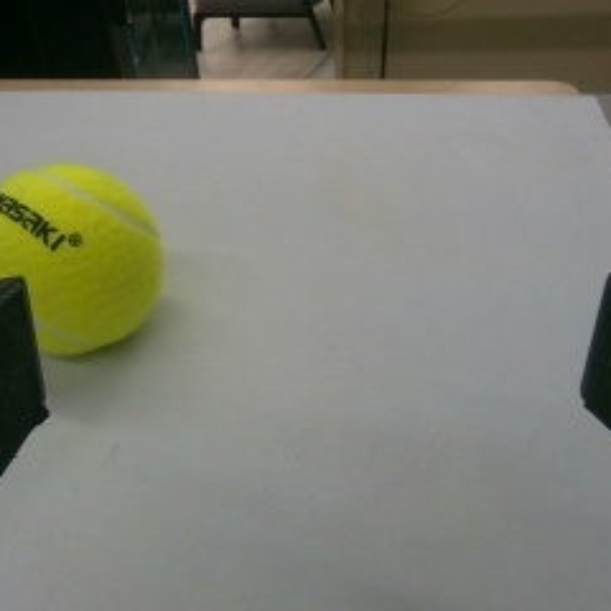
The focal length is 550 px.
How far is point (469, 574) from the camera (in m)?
0.131
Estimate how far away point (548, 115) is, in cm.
34.0
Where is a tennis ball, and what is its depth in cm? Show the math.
Position in the image: (64, 232)
Edge pixels: (0, 183), (142, 325)
Apparent size = sqrt((142 - 0)^2 + (325 - 183)^2) = 201 px
True size ≈ 6.4 cm
Distance from the camera = focal length * true size / apparent size = 550 * 6.4 / 201 = 17.5 cm
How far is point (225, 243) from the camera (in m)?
0.257
